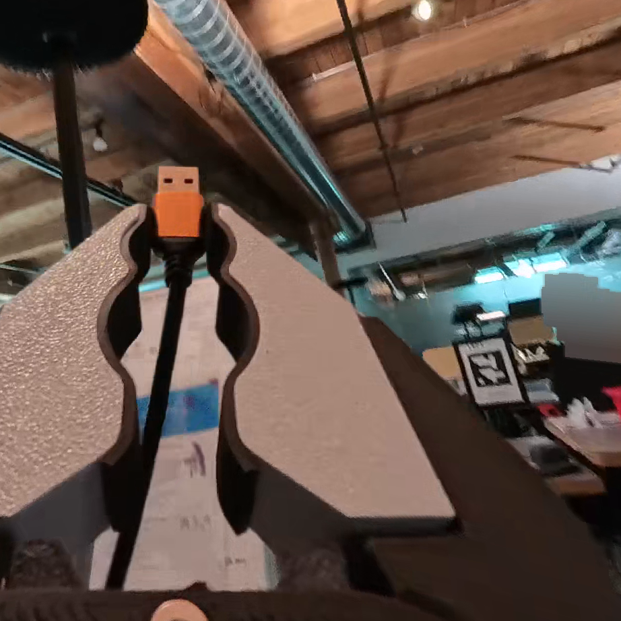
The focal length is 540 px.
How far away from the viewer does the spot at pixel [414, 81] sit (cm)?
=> 444.8 cm
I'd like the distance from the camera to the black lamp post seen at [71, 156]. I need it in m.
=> 0.995 m
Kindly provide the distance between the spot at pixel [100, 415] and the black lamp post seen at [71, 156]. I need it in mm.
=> 1079 mm
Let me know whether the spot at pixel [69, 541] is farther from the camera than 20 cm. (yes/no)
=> No
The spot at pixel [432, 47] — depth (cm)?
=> 440.6 cm
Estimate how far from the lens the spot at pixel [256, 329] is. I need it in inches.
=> 3.6 in
